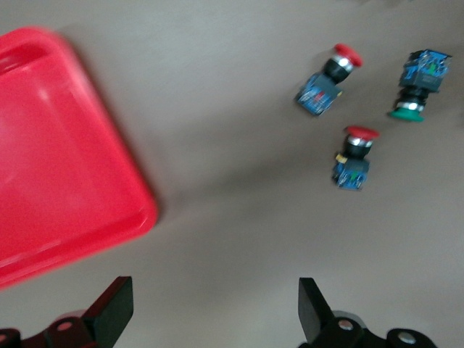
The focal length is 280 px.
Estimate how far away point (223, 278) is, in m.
0.437
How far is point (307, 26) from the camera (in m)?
0.321
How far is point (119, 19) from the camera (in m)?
0.310
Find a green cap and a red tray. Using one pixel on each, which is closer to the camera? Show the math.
Green cap: pixel (404, 114), depth ≈ 33.5 cm
Red tray: pixel (76, 199), depth ≈ 38.0 cm
Comparison: 33.5 < 38.0
Answer: green cap
